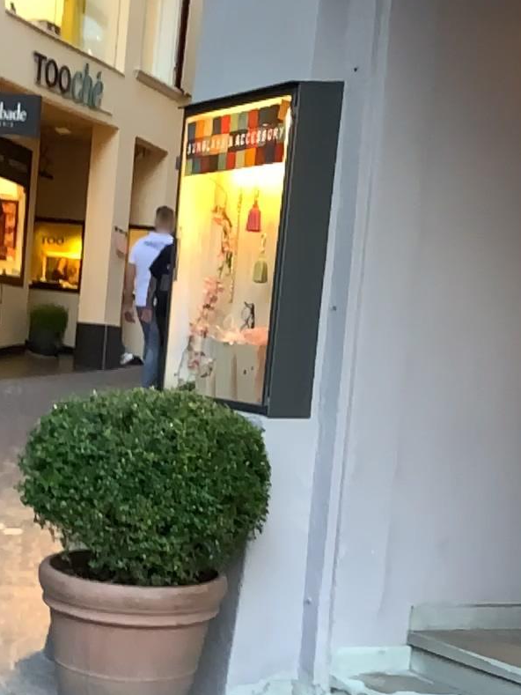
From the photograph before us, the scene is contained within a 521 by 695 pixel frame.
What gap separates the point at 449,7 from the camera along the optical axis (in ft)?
14.1

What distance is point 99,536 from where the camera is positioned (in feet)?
12.7

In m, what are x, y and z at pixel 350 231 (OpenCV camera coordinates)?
(0.26, -0.33, 4.17)

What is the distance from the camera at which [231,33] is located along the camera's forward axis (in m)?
4.61

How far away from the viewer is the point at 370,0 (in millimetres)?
4203

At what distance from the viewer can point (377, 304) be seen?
4.20m

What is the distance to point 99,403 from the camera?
402 cm

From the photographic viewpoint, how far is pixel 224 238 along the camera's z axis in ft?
15.0

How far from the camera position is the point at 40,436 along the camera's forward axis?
13.0ft

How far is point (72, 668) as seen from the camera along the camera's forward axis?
3.97 meters

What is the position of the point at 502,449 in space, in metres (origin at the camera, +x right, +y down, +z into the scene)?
(0.78, 0.33, 4.55)

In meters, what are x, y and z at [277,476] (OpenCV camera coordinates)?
(0.05, 0.39, 4.22)
